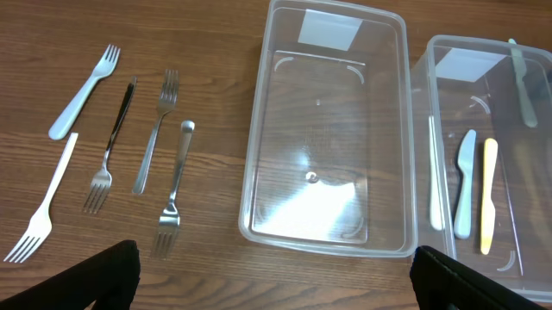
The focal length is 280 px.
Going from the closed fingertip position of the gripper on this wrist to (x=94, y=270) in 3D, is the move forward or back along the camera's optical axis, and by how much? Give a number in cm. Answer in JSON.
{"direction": "back", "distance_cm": 2.3}

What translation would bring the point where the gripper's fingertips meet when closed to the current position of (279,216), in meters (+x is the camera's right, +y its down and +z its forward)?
(0.005, 0.047, 0.279)

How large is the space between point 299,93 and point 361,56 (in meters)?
0.12

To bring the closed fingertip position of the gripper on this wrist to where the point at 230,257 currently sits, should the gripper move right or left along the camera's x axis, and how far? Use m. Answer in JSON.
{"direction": "left", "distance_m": 0.057}

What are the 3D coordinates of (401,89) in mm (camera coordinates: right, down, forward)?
(161, -86, 362)

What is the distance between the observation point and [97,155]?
0.37 m

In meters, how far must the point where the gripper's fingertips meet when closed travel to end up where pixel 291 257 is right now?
0.28

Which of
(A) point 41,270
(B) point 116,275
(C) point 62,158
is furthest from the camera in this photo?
(C) point 62,158

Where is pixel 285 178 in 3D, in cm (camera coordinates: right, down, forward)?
(1.2, 3.1, 39.2)

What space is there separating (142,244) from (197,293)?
9.0cm

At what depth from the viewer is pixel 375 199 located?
39.5cm

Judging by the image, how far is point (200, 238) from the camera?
35.5cm

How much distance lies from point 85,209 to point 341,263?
33.3 centimetres

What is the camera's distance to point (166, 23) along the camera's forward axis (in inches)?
17.85

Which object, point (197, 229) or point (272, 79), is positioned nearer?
point (197, 229)

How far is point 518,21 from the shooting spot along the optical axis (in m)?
0.53

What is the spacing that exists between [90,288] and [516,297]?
10.2 cm

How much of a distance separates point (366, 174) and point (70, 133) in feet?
1.37

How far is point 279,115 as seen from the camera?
1.382ft

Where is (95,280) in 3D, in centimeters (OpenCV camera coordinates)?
(-4.8, 3.3, 7.3)

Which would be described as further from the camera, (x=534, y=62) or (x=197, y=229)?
(x=534, y=62)

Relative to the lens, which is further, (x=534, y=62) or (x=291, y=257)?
(x=534, y=62)

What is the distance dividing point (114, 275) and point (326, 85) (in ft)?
1.36

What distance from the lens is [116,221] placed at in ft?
1.15

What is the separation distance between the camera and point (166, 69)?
426mm

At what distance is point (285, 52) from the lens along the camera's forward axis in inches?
17.89

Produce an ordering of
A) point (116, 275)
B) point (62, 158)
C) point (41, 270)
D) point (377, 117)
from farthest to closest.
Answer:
point (377, 117) > point (62, 158) > point (41, 270) > point (116, 275)
